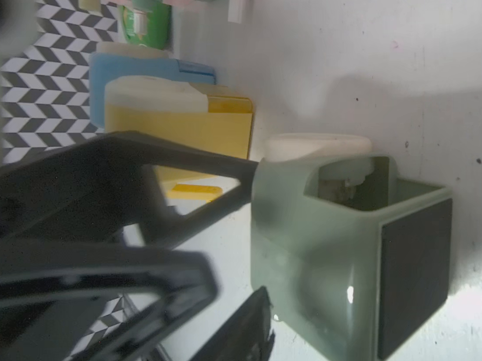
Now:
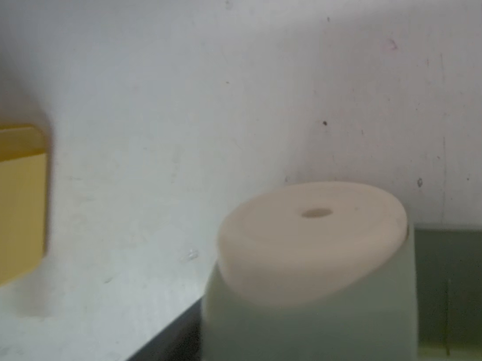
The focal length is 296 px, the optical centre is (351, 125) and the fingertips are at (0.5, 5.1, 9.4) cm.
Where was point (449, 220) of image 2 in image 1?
[424, 177]
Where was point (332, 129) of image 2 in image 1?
[360, 103]
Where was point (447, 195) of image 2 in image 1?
[423, 156]
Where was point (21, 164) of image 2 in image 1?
[242, 116]
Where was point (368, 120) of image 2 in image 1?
[380, 97]
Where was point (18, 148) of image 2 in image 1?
[243, 108]
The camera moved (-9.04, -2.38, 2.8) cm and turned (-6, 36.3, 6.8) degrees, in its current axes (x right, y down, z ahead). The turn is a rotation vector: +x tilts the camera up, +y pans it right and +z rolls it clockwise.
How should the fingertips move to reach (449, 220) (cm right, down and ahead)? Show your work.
Same point in image 1: (424, 177)
Lens distortion: small
Corrected for the turn = (424, 177) rotated by (6, -36.3, -6.8) degrees = (233, 149)
Parallax in x = 233 - 449 = -216 px
Pixels from centre = 233 - 351 = -118 px
Depth = (focal length * move right - pixels from centre * move ahead) / parallax = (296 * (-9.04) - (-118) * 2.8) / (-216) = (-2675.84 - (-330.4)) / (-216) = -2345.44 / (-216) = 10.9 cm
Right of the camera ~ 3.6 cm
Down from the camera ~ 3.3 cm
Offset = (right, down, depth) - fingertips = (3.6, 3.3, 10.9) - (0.5, 5.1, 9.4) = (3.1, -1.8, 1.5) cm
Between the fingers? no
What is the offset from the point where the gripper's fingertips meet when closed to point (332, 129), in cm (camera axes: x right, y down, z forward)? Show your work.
Same point in image 1: (360, 103)
Lens distortion: small
Corrected for the turn = (360, 103) rotated by (6, -36.3, -6.8) degrees = (140, 74)
Parallax in x = 140 - 332 = -192 px
Pixels from centre = 140 - 351 = -211 px
Depth = (focal length * move right - pixels from centre * move ahead) / parallax = (296 * (-9.04) - (-211) * 2.8) / (-192) = (-2675.84 - (-590.8)) / (-192) = -2085.04 / (-192) = 10.9 cm
Right of the camera = (x - centre x) * depth / focal length = (332 - 351) * 10.9 / 296 = -0.7 cm
Down from the camera = (y - centre y) * depth / focal length = (129 - 125) * 10.9 / 296 = 0.1 cm
Offset = (right, down, depth) - fingertips = (-0.7, 0.1, 10.9) - (0.5, 5.1, 9.4) = (-1.2, -5.0, 1.5) cm
Between the fingers? no
